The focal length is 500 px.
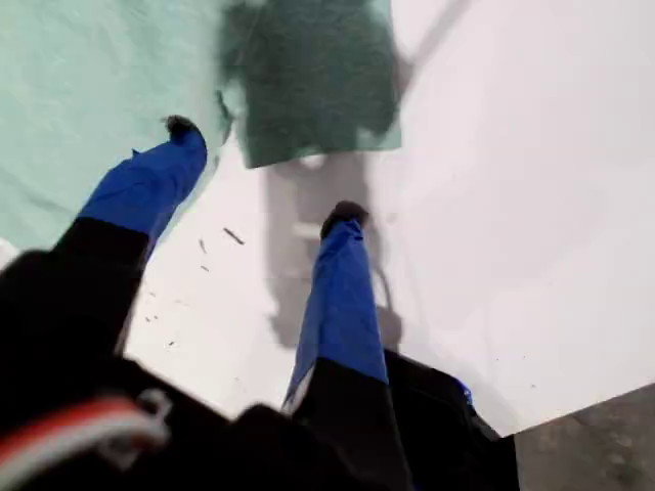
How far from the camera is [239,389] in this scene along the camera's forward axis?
33.4 cm

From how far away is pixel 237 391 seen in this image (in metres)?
0.34
